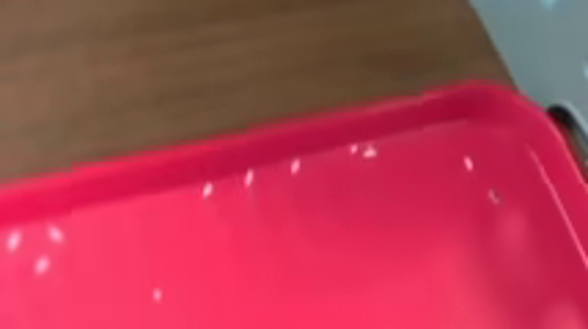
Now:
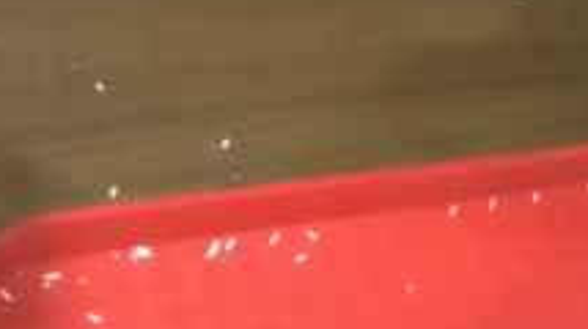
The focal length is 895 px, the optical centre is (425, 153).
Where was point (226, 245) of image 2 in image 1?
out of view
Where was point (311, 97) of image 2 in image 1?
[57, 36]
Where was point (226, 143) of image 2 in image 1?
out of view
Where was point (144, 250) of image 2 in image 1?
out of view
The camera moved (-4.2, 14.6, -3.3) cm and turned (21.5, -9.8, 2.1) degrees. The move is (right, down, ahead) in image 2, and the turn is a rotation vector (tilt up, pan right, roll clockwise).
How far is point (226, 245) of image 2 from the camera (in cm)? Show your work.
Match in image 1: out of view, so can't triangulate
Depth by eye ≈ 38.8 cm
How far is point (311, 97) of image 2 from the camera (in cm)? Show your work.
Match in image 1: (57, 36)
Lens distortion: small
Without the rotation = (57, 36) rotated by (-21.5, 9.8, -2.1) degrees = (223, 386)
Shift in y = 386 − 97 = 289 px
Pixels from centre = 386 − 153 = 233 px
Depth = (focal length × move down − pixels from centre × move ahead) / shift = (895 × 14.6 − 233 × (-3.3)) / 289 = (13067 − (-768.9)) / 289 = 13835.9 / 289 = 47.9 cm
